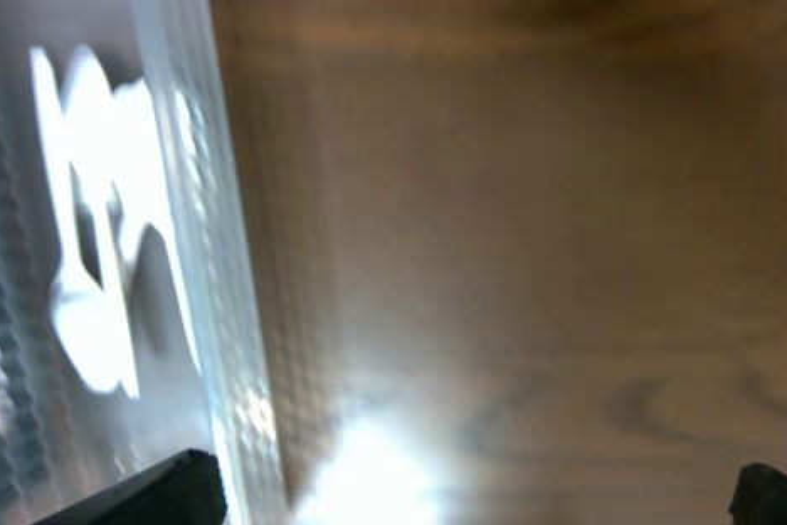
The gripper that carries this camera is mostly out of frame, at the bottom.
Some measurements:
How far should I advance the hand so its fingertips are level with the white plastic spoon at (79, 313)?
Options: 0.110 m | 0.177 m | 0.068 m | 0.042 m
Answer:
0.177 m
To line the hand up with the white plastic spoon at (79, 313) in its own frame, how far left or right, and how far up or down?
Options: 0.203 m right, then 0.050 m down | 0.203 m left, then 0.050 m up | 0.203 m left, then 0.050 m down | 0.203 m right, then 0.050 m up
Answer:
0.203 m left, then 0.050 m down
